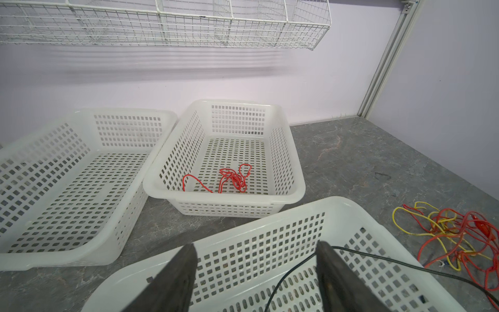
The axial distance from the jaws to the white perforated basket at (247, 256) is 9.8 cm.
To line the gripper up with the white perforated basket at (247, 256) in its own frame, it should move 0.6 cm left and 14.3 cm down.
